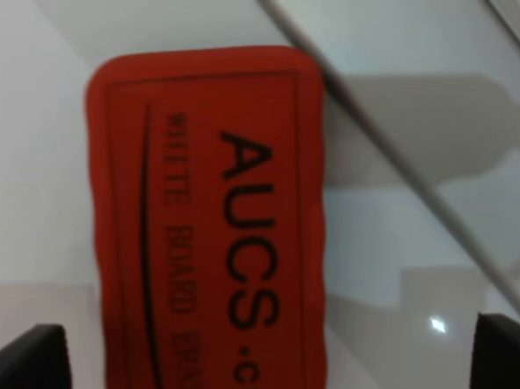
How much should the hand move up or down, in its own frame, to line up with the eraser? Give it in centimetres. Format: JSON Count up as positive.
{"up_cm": 1.9}
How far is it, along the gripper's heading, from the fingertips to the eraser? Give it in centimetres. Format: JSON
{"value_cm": 2.2}
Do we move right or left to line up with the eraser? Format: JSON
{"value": "left"}
